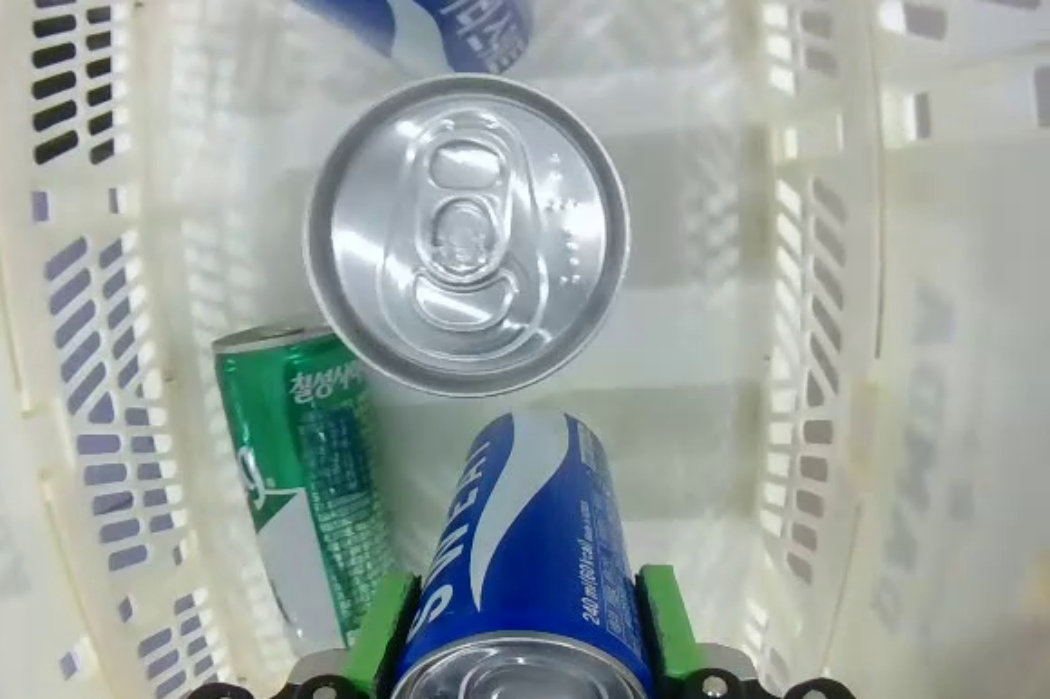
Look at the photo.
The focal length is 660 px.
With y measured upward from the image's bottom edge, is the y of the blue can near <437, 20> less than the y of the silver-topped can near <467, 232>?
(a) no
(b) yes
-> a
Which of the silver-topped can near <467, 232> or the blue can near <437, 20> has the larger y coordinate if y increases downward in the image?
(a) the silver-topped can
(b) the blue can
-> a
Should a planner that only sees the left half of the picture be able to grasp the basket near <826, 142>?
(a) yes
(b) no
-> b
